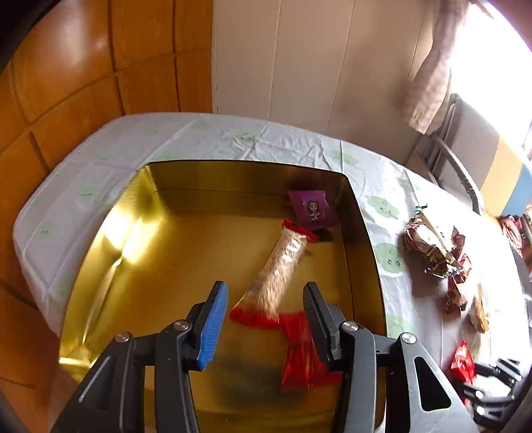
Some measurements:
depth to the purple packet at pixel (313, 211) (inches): 9
